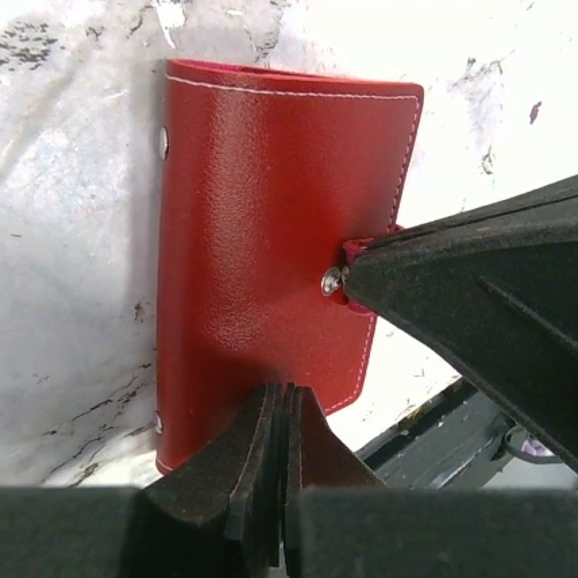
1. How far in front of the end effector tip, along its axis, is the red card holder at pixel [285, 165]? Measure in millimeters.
20 millimeters.
